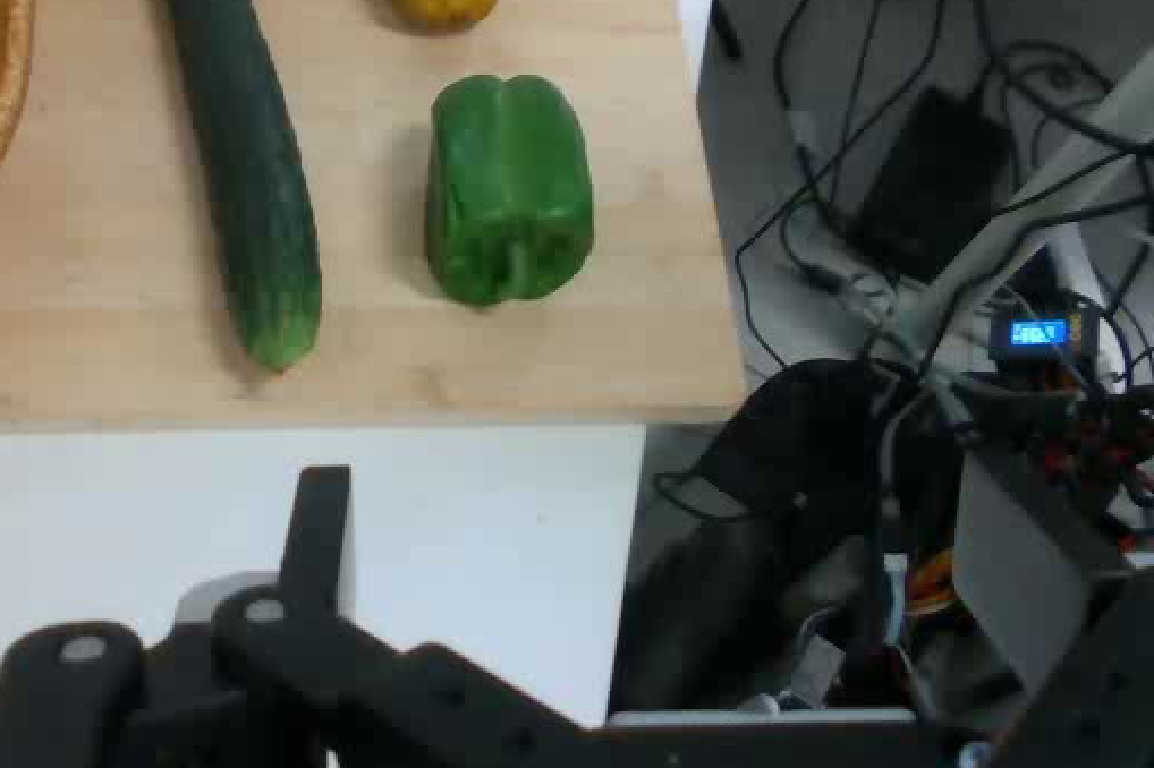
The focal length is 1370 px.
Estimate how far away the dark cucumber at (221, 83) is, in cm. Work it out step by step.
Real size ≈ 3.7 cm
Opposite edges: (189, 91), (275, 71)
Size in the image = √((275 − 189)² + (91 − 71)²) = 88 px
Distance = focal length × real size / size in the image = 1370 × 3.7 / 88 = 57.6 cm
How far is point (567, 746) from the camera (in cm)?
10.7
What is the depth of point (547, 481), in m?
0.544
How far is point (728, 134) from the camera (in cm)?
165.9
